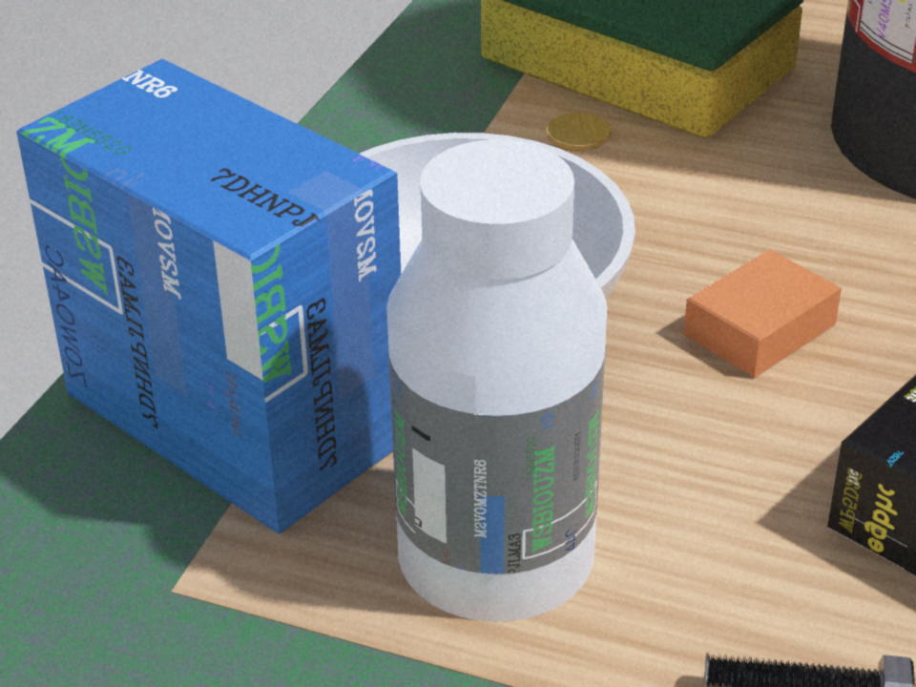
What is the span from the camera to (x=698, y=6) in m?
0.55

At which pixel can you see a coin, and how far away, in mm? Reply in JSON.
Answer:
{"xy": [578, 131], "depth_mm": 542}

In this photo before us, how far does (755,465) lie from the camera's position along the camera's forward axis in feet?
1.39

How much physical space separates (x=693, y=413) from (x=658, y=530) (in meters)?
0.04

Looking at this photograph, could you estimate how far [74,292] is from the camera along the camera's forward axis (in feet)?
1.37

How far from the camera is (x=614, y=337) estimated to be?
0.46 meters

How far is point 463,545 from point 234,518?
67 millimetres

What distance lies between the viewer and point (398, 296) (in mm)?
354

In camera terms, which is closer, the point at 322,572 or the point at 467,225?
the point at 467,225

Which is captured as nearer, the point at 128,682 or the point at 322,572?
the point at 128,682

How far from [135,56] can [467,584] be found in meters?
2.15

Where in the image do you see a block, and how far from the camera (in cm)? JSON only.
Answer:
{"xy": [761, 312], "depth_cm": 45.0}

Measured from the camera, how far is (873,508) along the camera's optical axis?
392mm

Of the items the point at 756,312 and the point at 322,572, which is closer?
the point at 322,572

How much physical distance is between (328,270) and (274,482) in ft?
0.17

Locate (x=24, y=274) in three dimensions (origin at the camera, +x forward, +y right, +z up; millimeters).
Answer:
(2031, -504, 80)

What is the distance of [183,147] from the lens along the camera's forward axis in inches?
15.37

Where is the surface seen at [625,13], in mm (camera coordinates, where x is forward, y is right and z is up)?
(542, 52, 102)

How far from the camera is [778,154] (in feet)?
1.75
